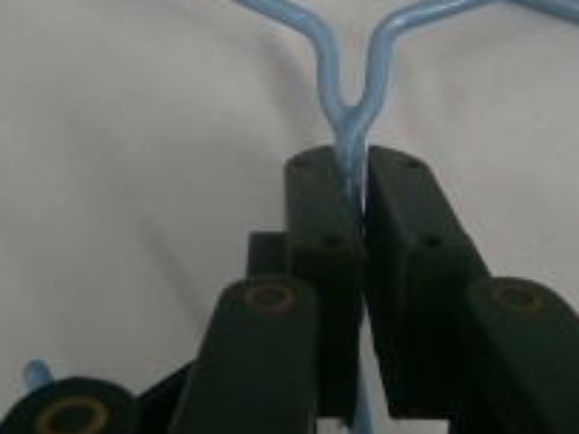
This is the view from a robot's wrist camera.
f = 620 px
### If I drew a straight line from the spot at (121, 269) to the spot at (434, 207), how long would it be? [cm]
Looks like 8.4 cm.

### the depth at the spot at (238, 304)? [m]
The depth is 0.071 m.

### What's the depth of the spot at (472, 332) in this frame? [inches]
That's 2.7 in.

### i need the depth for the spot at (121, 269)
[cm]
14.4 cm, roughly.

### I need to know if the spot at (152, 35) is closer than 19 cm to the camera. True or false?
True.

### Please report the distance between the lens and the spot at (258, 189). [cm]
Roughly 14.1 cm.

